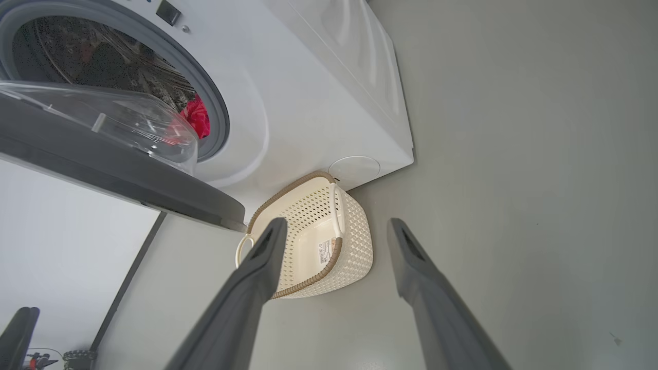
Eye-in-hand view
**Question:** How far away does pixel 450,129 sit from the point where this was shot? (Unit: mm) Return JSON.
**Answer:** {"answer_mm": 501}

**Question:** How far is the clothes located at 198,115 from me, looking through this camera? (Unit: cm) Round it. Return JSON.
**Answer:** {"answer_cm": 50}

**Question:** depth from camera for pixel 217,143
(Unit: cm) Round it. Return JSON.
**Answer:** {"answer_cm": 47}

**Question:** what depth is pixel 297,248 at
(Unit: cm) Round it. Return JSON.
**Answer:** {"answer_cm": 66}

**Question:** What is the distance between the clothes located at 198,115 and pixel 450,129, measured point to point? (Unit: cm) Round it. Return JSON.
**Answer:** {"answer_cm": 50}

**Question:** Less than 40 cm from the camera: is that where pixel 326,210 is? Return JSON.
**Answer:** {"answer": false}

